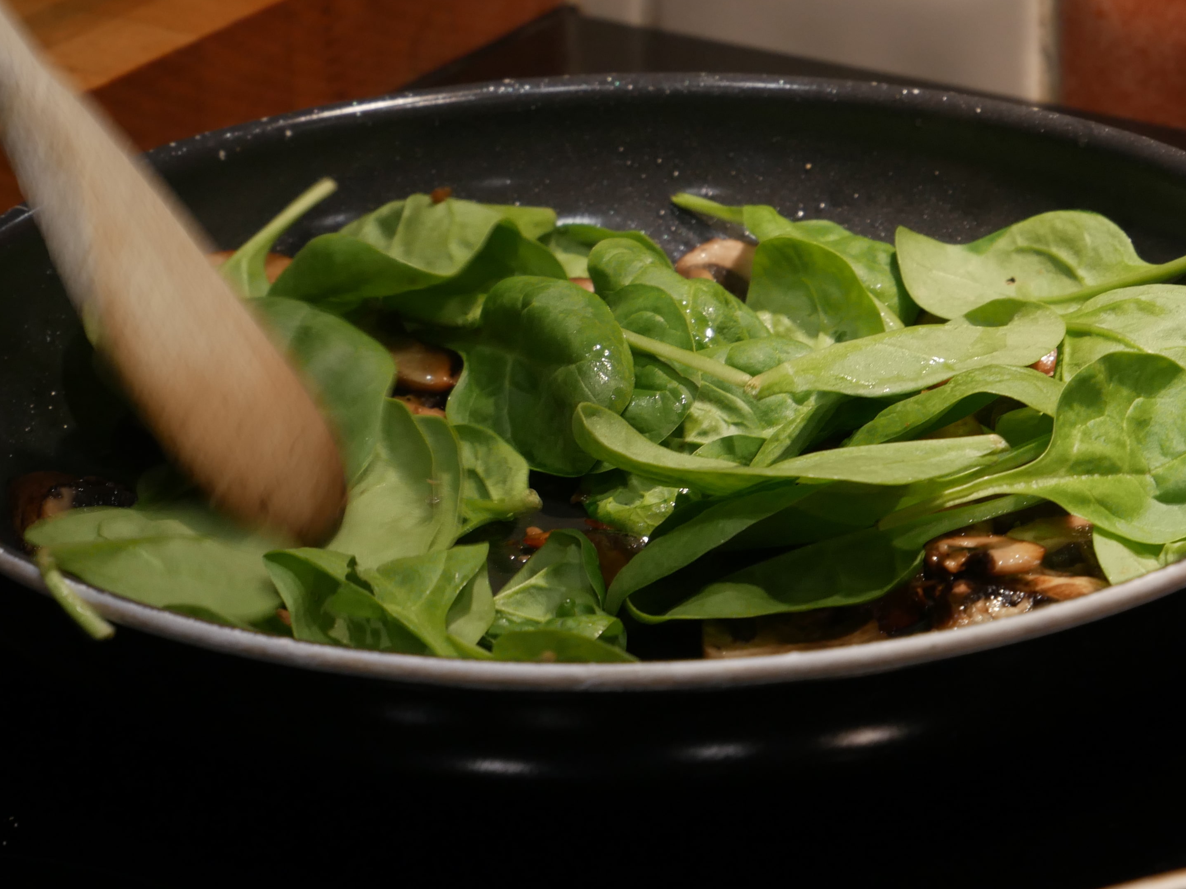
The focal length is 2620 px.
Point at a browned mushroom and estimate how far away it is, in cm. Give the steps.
Pixel: (788, 632)
Endpoints: (701, 642), (875, 624)
Size in the image = √((875 − 701)² + (642 − 624)²) = 175 px
Actual size ≈ 3.1 cm
Depth = focal length × actual size / size in the image = 2620 × 3.1 / 175 = 46.4 cm
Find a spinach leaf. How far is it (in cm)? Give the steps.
Pixel: (813, 466)
Endpoints: (582, 447), (1006, 450)
Size in the image = √((1006 − 582)² + (450 − 447)²) = 424 px
Actual size ≈ 7.5 cm
Depth = focal length × actual size / size in the image = 2620 × 7.5 / 424 = 46.3 cm
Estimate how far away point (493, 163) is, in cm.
61.0
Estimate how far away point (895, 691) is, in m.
0.397
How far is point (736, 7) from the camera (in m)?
0.796
